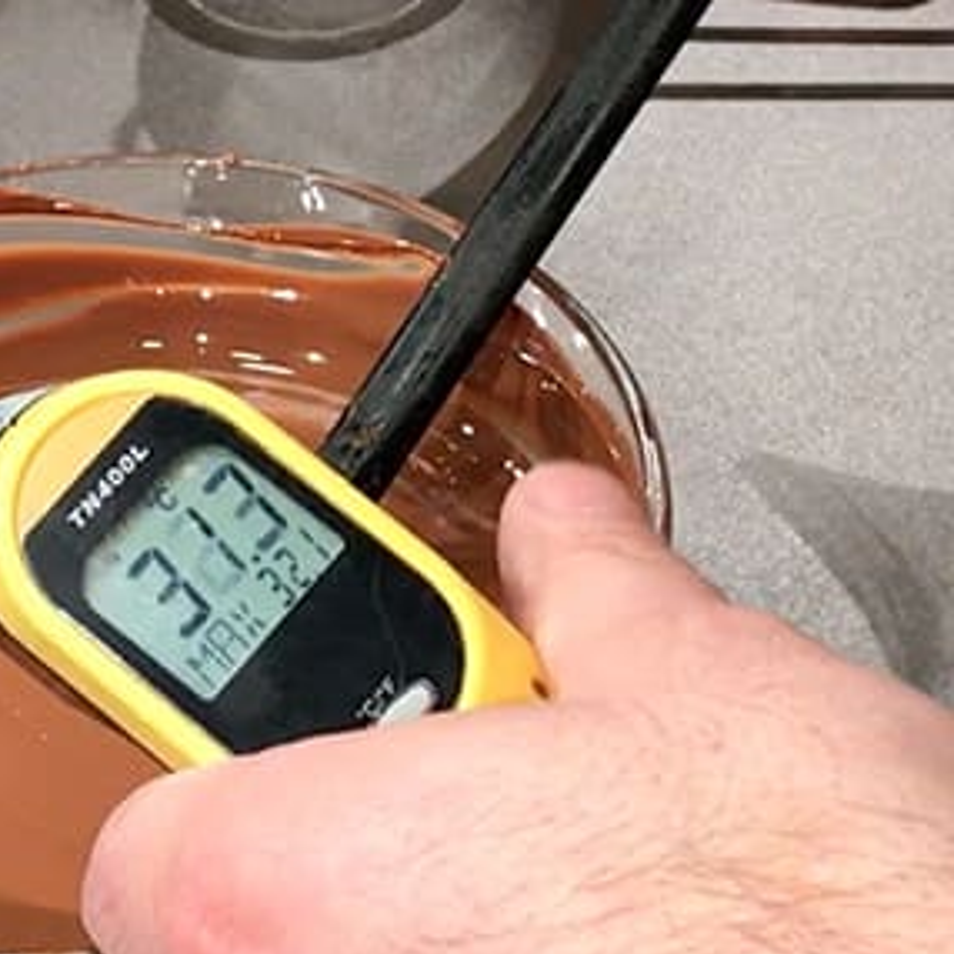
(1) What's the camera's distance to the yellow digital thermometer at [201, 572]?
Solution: about 0.583 meters
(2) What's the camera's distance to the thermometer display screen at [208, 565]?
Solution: about 0.583 meters
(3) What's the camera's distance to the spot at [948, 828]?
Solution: about 0.489 meters
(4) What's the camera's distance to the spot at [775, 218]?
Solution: about 0.833 meters
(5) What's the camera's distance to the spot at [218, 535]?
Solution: about 0.586 meters
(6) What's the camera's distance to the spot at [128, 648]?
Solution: about 0.574 meters
